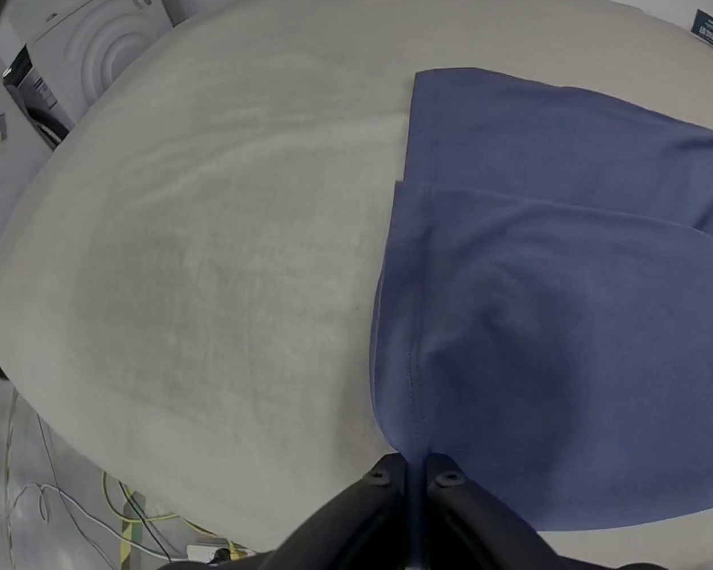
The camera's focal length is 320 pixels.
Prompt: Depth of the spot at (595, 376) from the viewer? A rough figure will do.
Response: ~11 centimetres

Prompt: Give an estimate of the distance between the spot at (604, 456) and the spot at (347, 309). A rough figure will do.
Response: ~14 centimetres

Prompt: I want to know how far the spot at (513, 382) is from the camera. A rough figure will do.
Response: ~12 centimetres

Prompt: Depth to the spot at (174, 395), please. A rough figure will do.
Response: ~16 centimetres

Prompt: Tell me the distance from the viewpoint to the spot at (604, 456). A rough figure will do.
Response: ~10 centimetres

